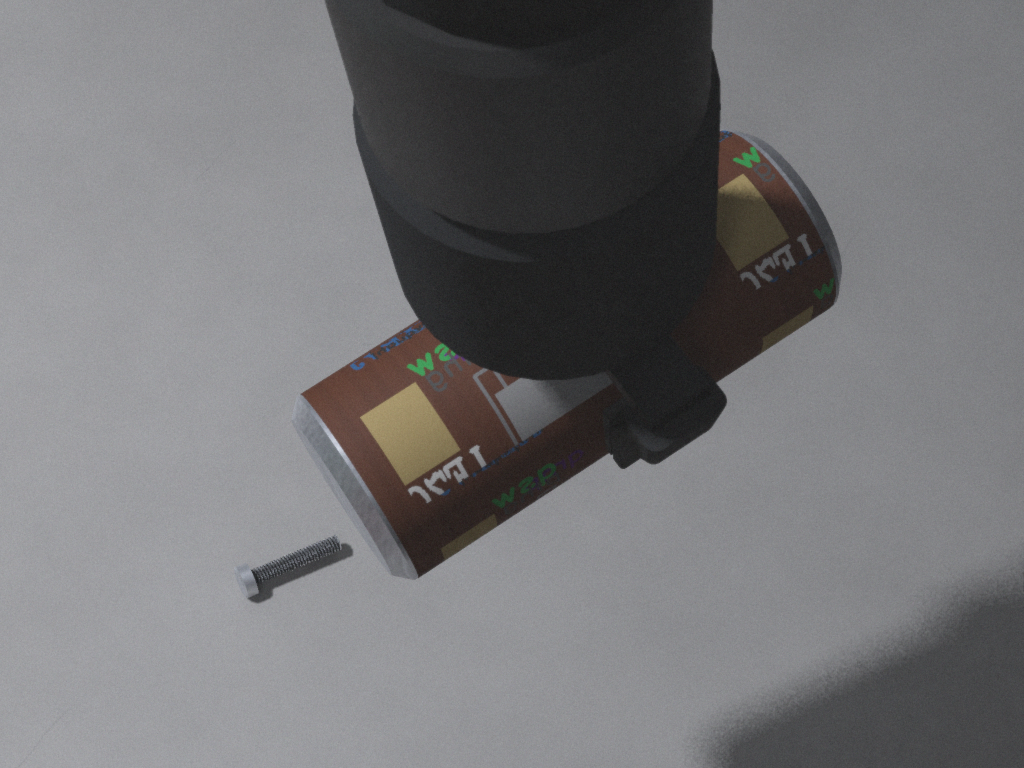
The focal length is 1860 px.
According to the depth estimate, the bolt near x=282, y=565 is 63 centimeters from the camera.
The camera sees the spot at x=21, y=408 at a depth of 67 centimeters.
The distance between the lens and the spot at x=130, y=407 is 68 centimeters.
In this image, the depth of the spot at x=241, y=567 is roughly 63 centimeters.
